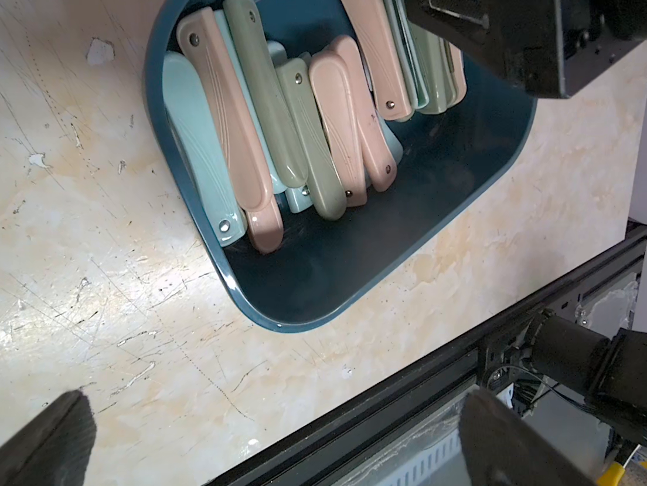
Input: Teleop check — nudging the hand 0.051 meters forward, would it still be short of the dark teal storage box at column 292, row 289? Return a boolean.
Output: true
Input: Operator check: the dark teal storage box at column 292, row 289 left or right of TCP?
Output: right
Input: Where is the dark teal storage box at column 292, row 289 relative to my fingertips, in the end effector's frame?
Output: right: 0.013 meters; down: 0.050 meters; forward: 0.108 meters
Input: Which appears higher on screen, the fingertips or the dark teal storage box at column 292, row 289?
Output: the dark teal storage box at column 292, row 289
